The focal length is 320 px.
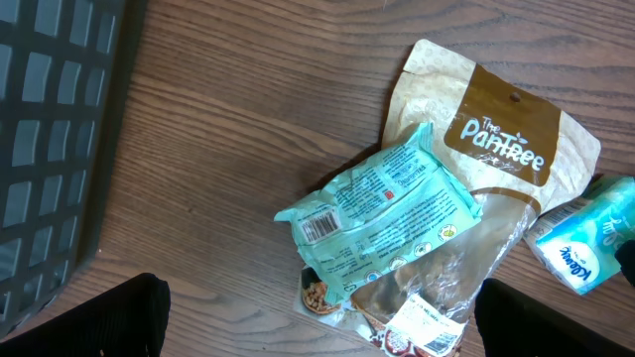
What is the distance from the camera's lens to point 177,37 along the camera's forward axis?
257 millimetres

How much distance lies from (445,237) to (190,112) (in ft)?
0.714

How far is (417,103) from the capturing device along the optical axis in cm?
21.7

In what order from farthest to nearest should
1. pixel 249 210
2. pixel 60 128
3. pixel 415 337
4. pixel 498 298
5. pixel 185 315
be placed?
pixel 185 315
pixel 249 210
pixel 415 337
pixel 60 128
pixel 498 298

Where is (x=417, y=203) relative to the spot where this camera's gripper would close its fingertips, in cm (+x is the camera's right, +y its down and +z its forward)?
(6.5, -1.8, 11.3)

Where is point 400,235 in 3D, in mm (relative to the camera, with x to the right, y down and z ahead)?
(54, 37, 213)

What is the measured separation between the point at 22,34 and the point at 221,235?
18.1 cm

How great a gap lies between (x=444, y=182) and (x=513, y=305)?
131mm

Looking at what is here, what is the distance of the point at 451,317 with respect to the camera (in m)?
0.218

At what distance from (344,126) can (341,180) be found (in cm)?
4.8

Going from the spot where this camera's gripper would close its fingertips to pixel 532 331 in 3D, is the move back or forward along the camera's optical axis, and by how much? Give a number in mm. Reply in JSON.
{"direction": "back", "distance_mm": 23}

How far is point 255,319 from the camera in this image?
0.285 m

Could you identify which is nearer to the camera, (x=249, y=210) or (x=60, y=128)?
(x=60, y=128)

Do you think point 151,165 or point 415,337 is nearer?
point 415,337

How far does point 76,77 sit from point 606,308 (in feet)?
1.353

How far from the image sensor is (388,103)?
24.7 centimetres

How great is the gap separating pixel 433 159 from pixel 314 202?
0.274 feet

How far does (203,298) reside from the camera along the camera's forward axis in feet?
0.946

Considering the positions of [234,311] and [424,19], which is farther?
[234,311]

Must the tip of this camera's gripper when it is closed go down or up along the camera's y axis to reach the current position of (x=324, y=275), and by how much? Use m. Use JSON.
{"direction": "down", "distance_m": 0.034}

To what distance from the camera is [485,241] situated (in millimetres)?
211

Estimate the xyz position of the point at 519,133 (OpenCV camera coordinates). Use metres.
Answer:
(0.129, -0.030, 0.205)

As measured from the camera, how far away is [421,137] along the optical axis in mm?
206

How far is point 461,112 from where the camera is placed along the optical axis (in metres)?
0.210

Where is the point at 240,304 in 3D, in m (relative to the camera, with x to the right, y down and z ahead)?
(-0.069, 0.111, 0.285)

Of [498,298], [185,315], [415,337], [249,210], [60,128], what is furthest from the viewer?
[185,315]

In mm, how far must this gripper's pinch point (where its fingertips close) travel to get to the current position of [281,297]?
199
